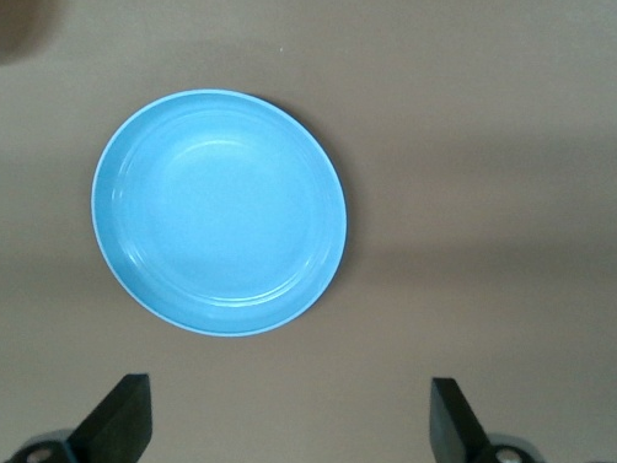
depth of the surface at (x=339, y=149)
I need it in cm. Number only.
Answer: 37
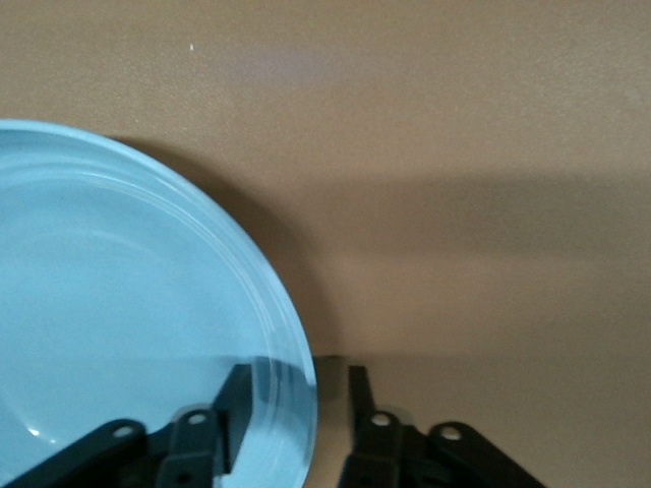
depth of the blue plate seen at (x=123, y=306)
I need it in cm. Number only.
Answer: 16
